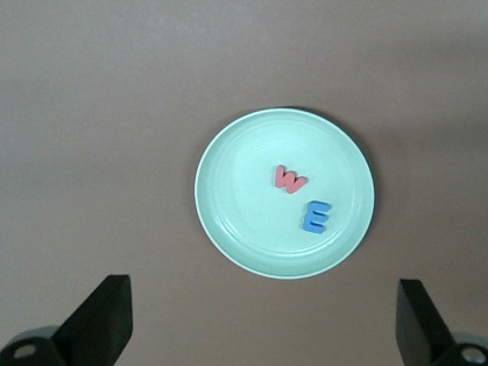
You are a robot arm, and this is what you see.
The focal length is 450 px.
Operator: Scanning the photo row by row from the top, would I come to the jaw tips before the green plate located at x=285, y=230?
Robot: no
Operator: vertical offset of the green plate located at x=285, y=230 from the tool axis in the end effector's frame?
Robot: down by 86 mm
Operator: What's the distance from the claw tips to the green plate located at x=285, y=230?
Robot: 371 mm
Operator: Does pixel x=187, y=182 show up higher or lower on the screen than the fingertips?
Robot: higher
